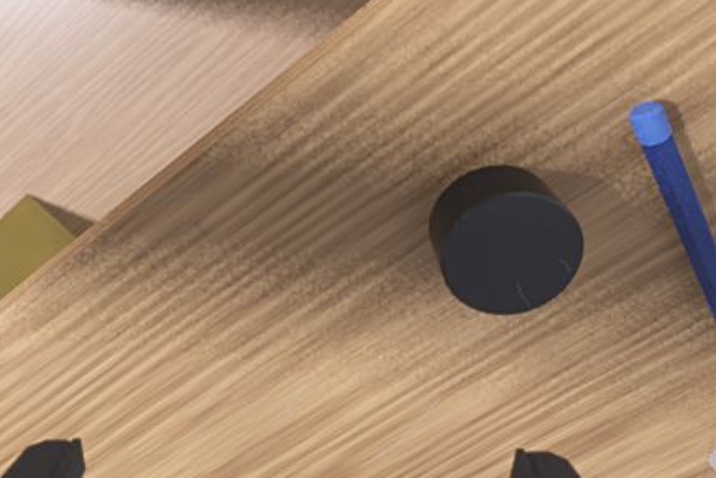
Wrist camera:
Is the cylinder within 2 centimeters of the gripper's line of approach? Yes or no? No
Find the depth of the pencil. Measure in centimetres. Reply in plain English. 17 centimeters.
Tell me how far into the scene the cylinder sits, measured from the camera. Measure in centimetres. Reply in plain English. Its depth is about 16 centimeters.
